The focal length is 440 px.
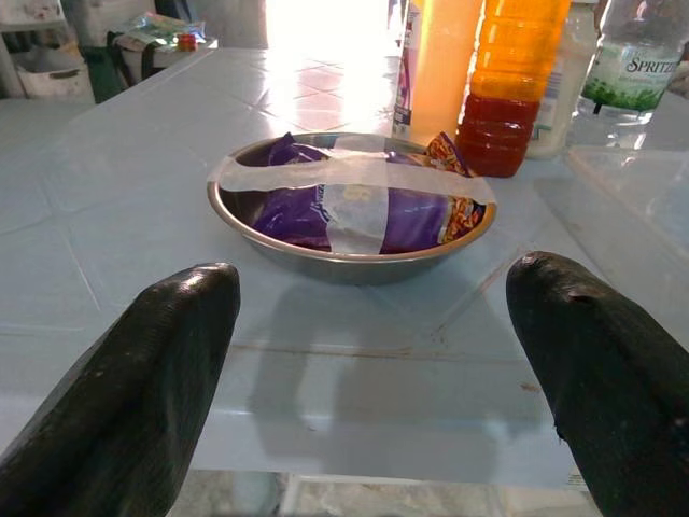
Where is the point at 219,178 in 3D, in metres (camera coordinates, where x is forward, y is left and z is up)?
(0.244, 0.074, 0.045)

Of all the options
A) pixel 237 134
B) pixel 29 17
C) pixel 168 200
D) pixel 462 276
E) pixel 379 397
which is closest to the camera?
pixel 379 397

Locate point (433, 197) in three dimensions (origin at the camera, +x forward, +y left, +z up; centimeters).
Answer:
(24.2, -4.5, 3.4)

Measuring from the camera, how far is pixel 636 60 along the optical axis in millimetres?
353

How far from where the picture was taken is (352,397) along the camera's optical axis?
17.4 centimetres

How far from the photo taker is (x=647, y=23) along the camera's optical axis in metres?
0.342

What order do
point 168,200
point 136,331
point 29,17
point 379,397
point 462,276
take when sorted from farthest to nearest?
point 29,17, point 168,200, point 462,276, point 379,397, point 136,331

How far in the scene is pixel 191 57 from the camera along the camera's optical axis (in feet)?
2.346

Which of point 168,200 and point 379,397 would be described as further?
point 168,200

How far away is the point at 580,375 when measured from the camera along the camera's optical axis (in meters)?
0.074

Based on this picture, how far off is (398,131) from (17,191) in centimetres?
28.3

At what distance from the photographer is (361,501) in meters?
0.886

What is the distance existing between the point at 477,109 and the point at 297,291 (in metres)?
0.214

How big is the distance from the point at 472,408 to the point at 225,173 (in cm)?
17.9

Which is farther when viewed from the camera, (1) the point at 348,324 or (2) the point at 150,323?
(1) the point at 348,324

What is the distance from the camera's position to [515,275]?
0.330 feet

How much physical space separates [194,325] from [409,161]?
0.226 meters

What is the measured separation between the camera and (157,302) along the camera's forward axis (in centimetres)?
7.3

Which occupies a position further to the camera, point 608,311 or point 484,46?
point 484,46

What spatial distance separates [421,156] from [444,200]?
0.201 feet

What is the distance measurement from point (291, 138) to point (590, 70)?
10.53 inches

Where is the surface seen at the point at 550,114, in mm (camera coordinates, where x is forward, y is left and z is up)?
(378, -172, 125)

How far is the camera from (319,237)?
226 mm
